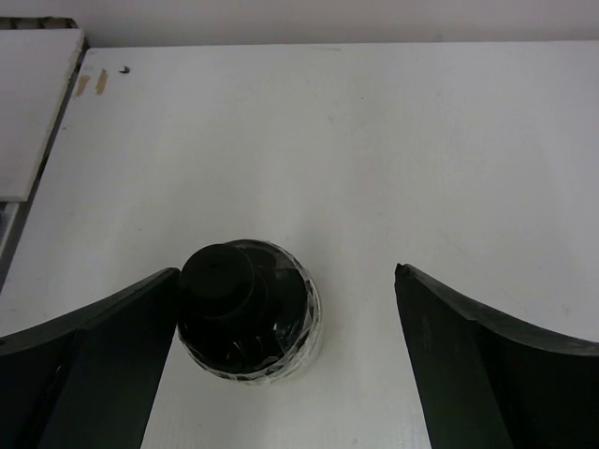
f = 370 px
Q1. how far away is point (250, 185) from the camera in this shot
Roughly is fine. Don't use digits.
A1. Two hundred ninety-one millimetres.

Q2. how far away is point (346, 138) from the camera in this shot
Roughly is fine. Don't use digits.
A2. Three hundred three millimetres.

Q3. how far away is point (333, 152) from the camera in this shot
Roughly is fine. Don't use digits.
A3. Two hundred ninety-eight millimetres.

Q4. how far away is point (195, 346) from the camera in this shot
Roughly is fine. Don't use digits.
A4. One hundred twenty-four millimetres.

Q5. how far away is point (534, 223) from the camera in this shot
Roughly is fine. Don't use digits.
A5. Two hundred sixty-five millimetres.

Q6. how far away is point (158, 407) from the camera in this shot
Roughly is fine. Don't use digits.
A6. Two hundred thirty-one millimetres.

